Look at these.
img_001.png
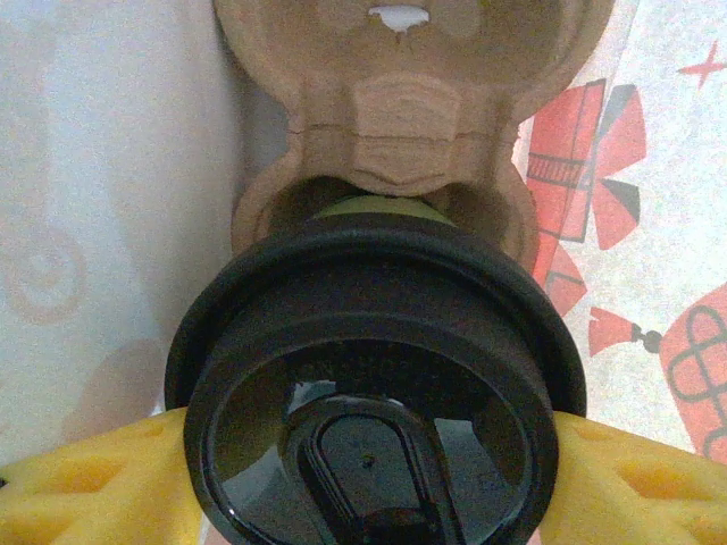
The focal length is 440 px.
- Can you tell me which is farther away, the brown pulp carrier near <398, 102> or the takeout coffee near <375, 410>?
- the brown pulp carrier
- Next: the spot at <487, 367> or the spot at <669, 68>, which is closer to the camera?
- the spot at <487, 367>
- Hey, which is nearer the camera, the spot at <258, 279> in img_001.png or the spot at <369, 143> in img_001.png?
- the spot at <258, 279> in img_001.png
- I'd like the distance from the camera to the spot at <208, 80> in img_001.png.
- around 4.5 in
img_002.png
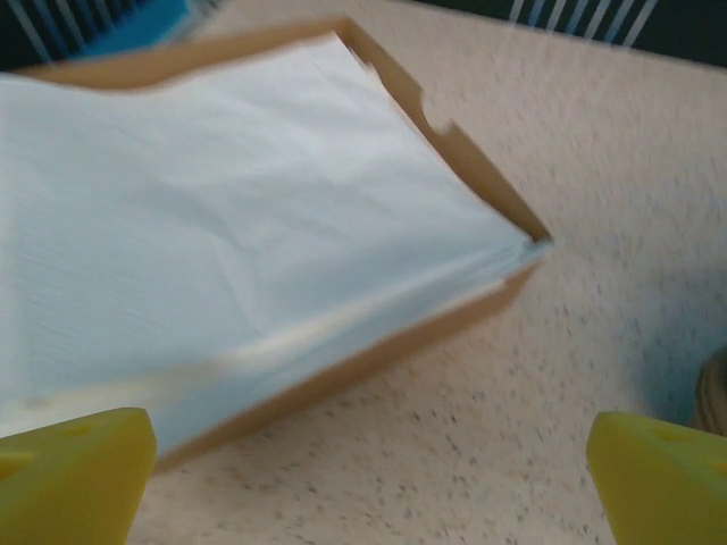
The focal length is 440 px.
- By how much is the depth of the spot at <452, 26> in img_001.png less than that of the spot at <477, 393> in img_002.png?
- 2.5 in
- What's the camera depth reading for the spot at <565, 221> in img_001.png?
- around 5.5 in
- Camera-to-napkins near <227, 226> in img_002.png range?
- around 7.5 in
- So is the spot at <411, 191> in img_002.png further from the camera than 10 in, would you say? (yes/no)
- no
